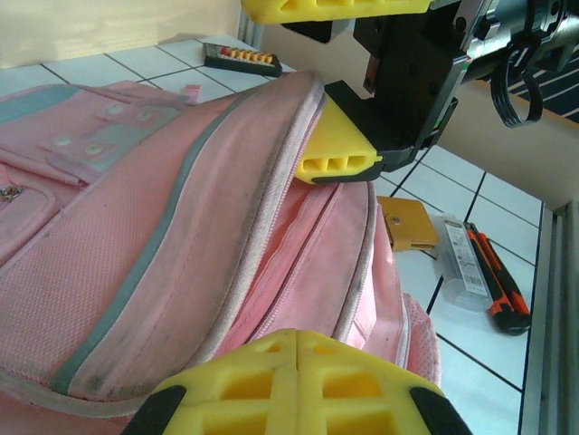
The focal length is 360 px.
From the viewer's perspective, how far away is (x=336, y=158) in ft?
0.61

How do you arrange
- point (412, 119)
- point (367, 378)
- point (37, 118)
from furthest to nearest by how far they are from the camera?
point (37, 118)
point (412, 119)
point (367, 378)

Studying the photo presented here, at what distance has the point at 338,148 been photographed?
0.18 m

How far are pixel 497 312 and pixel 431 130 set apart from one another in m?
0.27

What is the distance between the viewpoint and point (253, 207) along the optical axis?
15.6 centimetres

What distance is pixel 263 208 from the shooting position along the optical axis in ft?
0.50

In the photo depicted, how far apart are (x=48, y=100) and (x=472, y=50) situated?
0.39m

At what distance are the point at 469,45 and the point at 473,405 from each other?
0.918ft

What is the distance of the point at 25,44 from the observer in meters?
0.47

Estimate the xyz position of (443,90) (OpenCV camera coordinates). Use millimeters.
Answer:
(71, -59, 162)

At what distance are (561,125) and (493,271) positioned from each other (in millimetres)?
359

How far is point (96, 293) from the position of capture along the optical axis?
0.17m

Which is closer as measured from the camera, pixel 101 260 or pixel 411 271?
pixel 101 260

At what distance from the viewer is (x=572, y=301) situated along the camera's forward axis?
15.66 inches

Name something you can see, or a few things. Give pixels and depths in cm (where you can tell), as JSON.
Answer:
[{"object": "clear wrapped pack", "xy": [461, 263]}, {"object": "orange-and-black utility knife", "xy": [502, 285], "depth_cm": 38.5}, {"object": "orange-brown notebook", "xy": [409, 224], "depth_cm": 42.2}, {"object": "pink backpack", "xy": [137, 227]}]

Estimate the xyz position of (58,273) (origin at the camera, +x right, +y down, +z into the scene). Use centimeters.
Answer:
(-11.2, 2.6, 17.4)

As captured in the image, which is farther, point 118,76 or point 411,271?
point 118,76

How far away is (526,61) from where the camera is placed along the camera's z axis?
7.05 inches
